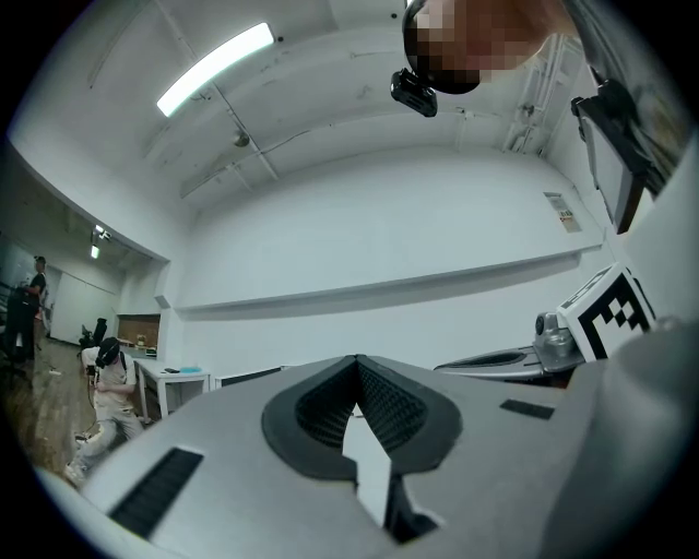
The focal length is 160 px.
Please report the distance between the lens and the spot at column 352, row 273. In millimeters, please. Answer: Approx. 1124 mm
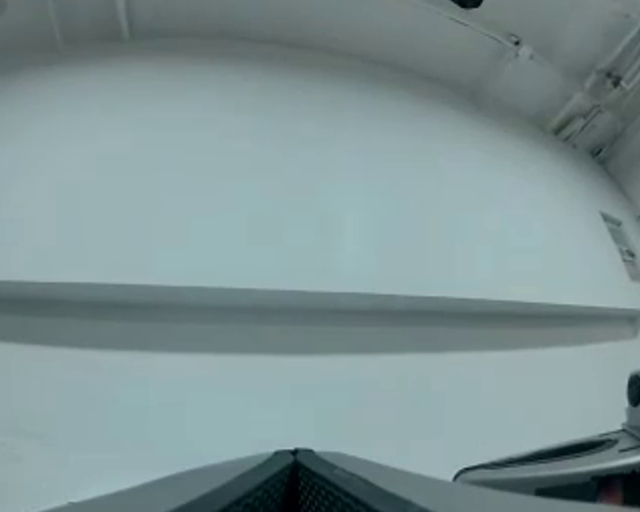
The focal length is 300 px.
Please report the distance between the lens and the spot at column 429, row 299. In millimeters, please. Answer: Approx. 952 mm
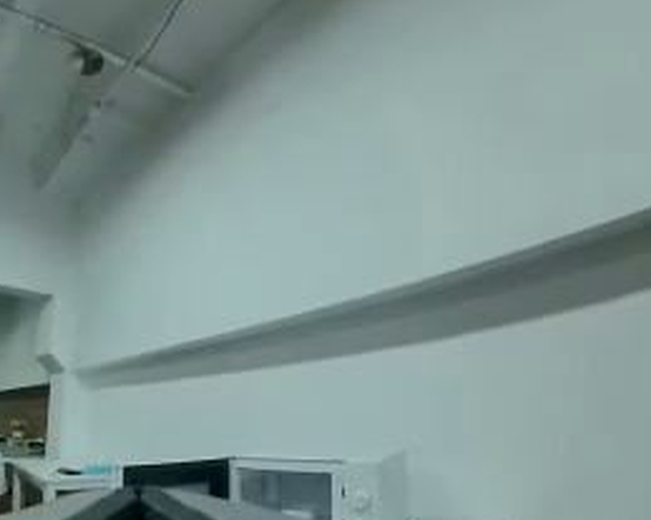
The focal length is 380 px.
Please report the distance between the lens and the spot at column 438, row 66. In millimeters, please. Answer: Approx. 1276 mm
